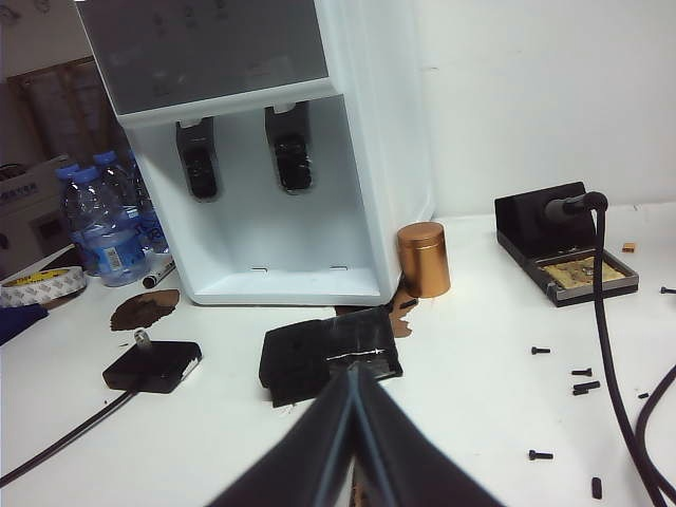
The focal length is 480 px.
What's the physical length of the copper canister at (420, 240)?

approx. 72 millimeters

Before the grasp: does the copper canister at (420, 240) fit within a 80 millimeters grip aperture? (Y/N)

Y

Range to the copper canister at (420, 240)?

approx. 448 millimeters

